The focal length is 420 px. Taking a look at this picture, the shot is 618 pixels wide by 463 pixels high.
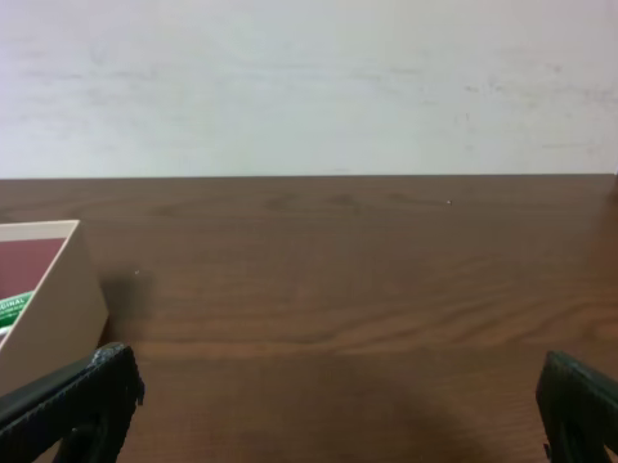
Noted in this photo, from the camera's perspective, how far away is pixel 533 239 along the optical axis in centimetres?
47.7

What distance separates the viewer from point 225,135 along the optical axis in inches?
22.95

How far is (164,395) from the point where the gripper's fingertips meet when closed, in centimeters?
23.9

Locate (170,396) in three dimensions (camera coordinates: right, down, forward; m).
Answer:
(-0.095, 0.114, 0.293)

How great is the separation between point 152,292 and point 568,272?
41.6 cm

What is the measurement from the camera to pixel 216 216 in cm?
51.4

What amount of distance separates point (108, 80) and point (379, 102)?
352mm

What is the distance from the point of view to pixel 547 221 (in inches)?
20.25

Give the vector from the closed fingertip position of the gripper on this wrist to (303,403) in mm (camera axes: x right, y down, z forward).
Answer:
(-9, 84, 193)

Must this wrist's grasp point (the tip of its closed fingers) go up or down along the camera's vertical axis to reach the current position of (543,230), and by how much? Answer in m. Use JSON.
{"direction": "up", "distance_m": 0.035}

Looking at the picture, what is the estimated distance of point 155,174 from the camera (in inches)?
23.90

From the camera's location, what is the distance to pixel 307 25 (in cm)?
51.7

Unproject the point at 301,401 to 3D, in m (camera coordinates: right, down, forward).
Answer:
(-0.004, 0.118, 0.289)

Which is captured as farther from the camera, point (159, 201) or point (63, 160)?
point (63, 160)

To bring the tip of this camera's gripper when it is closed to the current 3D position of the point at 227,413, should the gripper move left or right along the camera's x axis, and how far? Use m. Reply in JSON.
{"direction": "left", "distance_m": 0.059}

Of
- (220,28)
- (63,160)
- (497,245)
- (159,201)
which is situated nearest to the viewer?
(497,245)

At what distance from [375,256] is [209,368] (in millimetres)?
209

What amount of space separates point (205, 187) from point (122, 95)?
0.505 ft

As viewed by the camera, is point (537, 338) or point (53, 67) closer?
point (537, 338)

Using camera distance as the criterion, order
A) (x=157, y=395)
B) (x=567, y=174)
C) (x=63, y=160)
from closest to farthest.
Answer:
(x=157, y=395) < (x=63, y=160) < (x=567, y=174)

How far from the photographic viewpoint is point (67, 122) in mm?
564

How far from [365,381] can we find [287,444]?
0.238ft

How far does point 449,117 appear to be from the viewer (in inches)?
23.08

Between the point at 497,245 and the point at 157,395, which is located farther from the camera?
the point at 497,245

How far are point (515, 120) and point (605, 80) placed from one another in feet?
0.444

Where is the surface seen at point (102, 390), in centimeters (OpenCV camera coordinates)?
(-4.2, 3.2, 8.7)

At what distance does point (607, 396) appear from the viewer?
6.7 cm
